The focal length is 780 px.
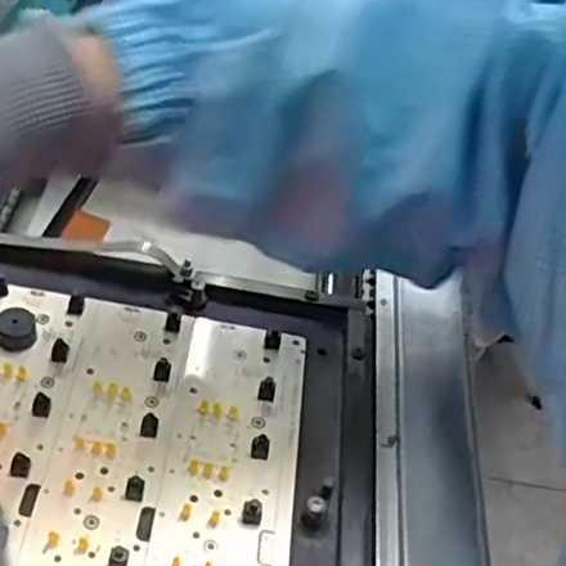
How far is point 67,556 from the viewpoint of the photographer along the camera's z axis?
311 millimetres

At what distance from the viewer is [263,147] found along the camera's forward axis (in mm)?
270

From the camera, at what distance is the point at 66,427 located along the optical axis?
1.161 feet

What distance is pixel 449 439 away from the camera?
395 millimetres

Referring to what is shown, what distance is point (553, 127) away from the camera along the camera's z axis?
0.980ft

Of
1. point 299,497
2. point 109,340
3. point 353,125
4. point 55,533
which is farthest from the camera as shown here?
point 109,340

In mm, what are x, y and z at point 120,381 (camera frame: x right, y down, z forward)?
(-81, 49, 377)

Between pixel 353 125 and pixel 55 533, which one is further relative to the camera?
pixel 55 533

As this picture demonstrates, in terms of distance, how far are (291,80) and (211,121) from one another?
0.03m

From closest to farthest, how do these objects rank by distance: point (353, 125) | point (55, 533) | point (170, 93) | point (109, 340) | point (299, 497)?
1. point (170, 93)
2. point (353, 125)
3. point (55, 533)
4. point (299, 497)
5. point (109, 340)

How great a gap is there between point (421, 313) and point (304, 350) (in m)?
0.07

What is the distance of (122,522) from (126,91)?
0.19m

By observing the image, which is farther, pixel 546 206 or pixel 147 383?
pixel 147 383

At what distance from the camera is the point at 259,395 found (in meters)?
0.39

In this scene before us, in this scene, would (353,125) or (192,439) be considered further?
(192,439)

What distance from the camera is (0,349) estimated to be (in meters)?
0.38

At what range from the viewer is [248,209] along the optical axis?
283 mm

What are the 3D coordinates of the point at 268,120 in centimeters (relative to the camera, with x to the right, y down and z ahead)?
(-0.6, -5.3, 26.4)

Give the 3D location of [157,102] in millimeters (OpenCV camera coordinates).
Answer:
(-40, -57, 249)

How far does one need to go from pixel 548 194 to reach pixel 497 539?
0.97 meters

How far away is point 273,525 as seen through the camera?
0.34 meters

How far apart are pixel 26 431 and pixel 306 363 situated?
14.9 cm

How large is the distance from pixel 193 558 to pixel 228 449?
58 mm
